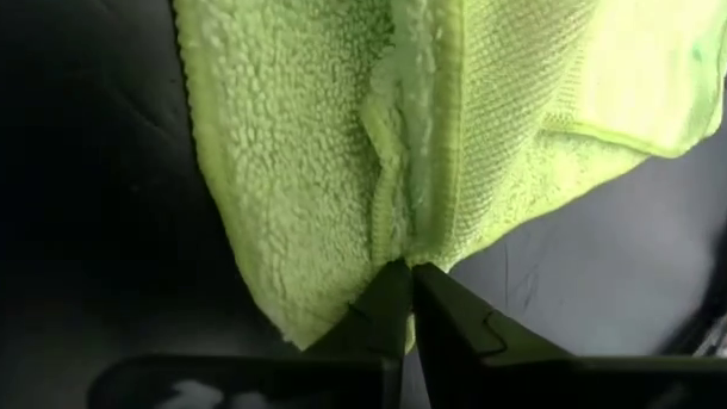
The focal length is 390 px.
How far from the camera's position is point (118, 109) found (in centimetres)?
7.1

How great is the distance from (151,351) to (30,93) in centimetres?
5.5

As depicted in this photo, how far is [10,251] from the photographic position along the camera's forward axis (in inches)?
2.62

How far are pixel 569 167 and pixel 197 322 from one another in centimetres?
14.8

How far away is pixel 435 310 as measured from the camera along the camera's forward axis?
0.261ft

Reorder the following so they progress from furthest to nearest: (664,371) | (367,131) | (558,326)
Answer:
(558,326), (367,131), (664,371)

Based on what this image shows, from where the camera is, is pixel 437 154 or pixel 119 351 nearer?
pixel 119 351

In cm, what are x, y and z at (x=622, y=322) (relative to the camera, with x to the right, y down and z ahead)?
(19.6, 8.9, 28.4)

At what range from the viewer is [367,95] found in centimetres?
9.7

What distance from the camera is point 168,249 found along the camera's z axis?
8.2cm

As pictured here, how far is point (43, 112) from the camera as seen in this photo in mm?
65

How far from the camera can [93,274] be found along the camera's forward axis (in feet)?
0.245

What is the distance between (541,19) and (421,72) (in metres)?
0.039

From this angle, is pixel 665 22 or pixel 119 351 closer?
pixel 119 351

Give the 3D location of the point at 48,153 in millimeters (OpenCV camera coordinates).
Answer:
(-54, -9, 66)

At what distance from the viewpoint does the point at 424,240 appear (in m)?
0.110

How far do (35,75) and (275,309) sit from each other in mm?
65

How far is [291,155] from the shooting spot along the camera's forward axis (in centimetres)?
8.9

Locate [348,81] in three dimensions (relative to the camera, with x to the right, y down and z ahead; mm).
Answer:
(-4, -30, 93)

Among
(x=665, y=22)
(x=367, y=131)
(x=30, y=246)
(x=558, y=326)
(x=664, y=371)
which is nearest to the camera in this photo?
(x=664, y=371)

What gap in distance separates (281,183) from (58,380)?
58mm

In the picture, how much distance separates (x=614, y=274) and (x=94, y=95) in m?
0.287

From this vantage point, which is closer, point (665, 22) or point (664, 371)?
point (664, 371)
